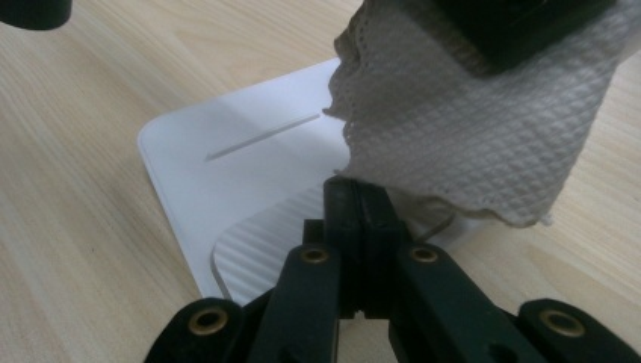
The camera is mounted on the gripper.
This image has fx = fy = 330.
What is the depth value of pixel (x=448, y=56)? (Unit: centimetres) 8
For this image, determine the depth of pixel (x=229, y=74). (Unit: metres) 0.20
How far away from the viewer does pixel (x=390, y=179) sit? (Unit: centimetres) 9
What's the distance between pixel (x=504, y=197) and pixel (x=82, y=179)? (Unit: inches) 7
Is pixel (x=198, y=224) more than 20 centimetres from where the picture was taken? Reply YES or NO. NO.
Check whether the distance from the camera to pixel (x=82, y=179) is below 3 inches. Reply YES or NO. NO.
